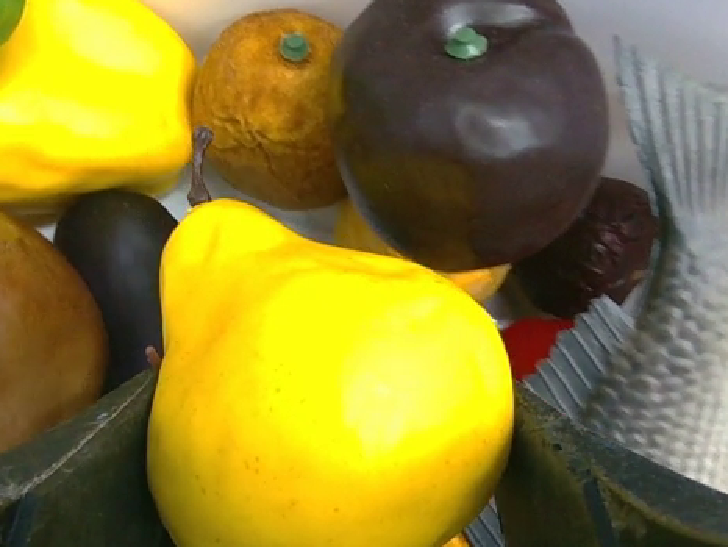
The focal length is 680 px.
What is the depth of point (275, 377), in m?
0.10
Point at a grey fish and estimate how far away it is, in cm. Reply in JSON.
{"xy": [653, 371], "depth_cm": 15.5}
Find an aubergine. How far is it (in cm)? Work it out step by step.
Location: (471, 108)
Edges: (335, 134), (606, 98)
Size in pixels = sqrt((606 - 335)^2 + (134 - 98)^2) = 273 px
True size: about 5.5 cm
Distance from the camera = focal length * true size / size in pixels = 680 * 5.5 / 273 = 13.7 cm
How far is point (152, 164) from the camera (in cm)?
18.6
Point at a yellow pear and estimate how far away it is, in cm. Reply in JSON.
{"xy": [331, 410], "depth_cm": 9.8}
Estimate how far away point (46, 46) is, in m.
0.16
